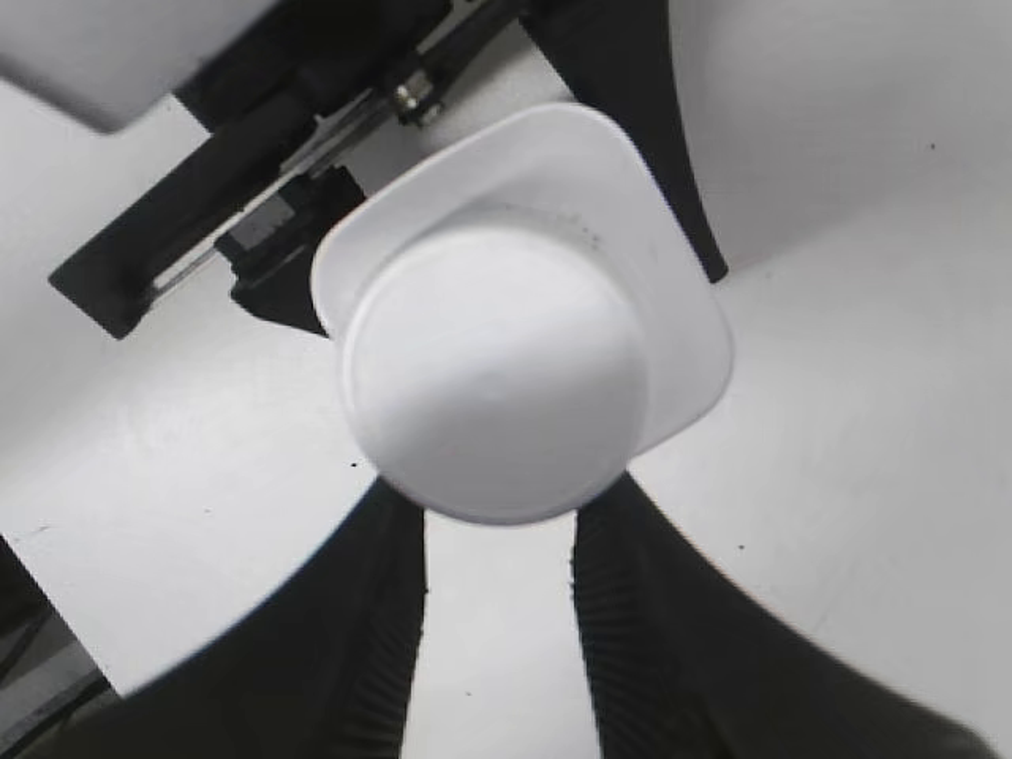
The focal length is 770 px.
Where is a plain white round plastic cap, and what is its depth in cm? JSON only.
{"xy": [497, 375], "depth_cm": 9.5}
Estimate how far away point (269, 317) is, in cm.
15.1
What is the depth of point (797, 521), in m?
0.222
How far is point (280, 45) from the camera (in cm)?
11.5
